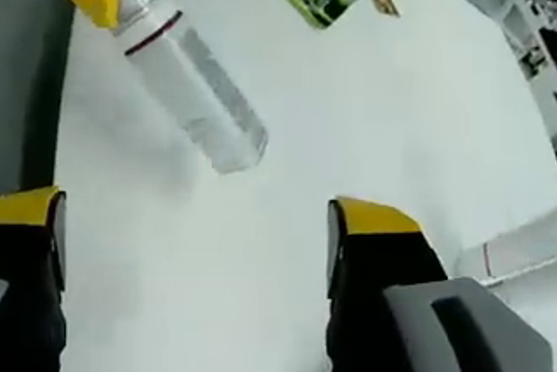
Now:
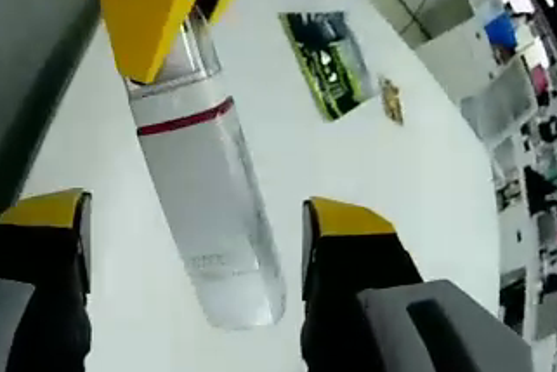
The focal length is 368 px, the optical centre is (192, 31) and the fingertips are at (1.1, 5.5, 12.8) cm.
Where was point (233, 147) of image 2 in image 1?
[180, 47]
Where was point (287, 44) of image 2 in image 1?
out of view
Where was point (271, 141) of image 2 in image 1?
[271, 61]
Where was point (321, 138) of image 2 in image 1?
[319, 45]
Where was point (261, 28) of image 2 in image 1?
out of view
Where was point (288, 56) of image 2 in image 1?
out of view
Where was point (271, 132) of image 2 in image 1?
[268, 53]
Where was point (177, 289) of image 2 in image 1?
[218, 199]
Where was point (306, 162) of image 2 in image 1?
[311, 71]
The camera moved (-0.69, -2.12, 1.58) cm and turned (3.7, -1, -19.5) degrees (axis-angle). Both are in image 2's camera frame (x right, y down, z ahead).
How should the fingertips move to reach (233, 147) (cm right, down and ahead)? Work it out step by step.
Match in image 1: (180, 47)
Lens distortion: small
Without the rotation = (180, 47) rotated by (-3.7, 1, 19.5) degrees = (178, 67)
Shift in y = 67 - 147 = -80 px
Pixels from centre = 67 - 31 = 36 px
Depth = (focal length × move down - pixels from centre × move ahead) / shift = (368 × (-2.12) - 36 × 1.58) / (-80) = (-780.16 - 56.88) / (-80) = -837.04 / (-80) = 10.5 cm
Right of the camera = (x - centre x) × depth / focal length = (233 - 192) × 10.5 / 368 = 1.2 cm
Down from the camera = (y - centre y) × depth / focal length = (147 - 31) × 10.5 / 368 = 3.3 cm
Offset = (right, down, depth) - fingertips = (1.2, 3.3, 10.5) - (1.1, 5.5, 12.8) = (0.1, -2.2, -2.3) cm
Between the fingers? no
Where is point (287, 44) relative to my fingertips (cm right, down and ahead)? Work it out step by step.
Match in image 1: out of view, so can't triangulate
Estimated depth ≈ 33.8 cm
Right of the camera ≈ 8.9 cm
Down from the camera ≈ 1.2 cm
Offset = (right, down, depth) - fingertips = (8.9, 1.2, 33.8) - (1.1, 5.5, 12.8) = (7.8, -4.3, 21.0) cm
Between the fingers? no
